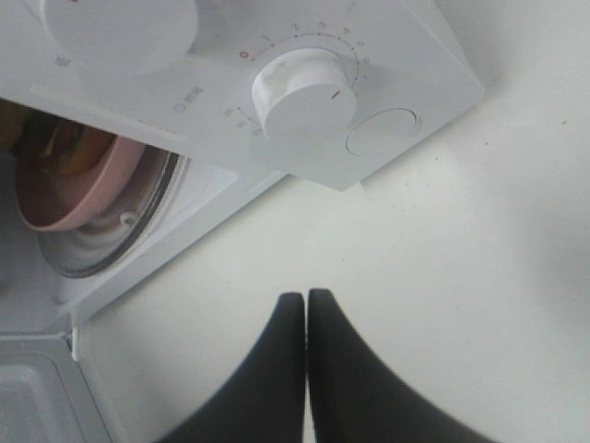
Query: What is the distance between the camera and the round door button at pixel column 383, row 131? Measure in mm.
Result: 218 millimetres
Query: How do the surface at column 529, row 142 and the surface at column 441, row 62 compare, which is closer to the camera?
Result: the surface at column 441, row 62
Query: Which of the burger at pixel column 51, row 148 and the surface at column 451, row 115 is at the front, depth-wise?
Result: the surface at column 451, row 115
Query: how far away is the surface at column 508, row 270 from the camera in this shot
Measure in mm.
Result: 209 millimetres
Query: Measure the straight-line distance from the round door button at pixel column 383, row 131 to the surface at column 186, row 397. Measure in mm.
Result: 225 millimetres
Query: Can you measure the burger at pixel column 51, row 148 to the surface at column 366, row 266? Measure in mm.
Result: 276 millimetres
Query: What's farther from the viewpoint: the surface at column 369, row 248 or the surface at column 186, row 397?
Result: the surface at column 186, row 397
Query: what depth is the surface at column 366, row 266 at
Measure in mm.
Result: 254 millimetres
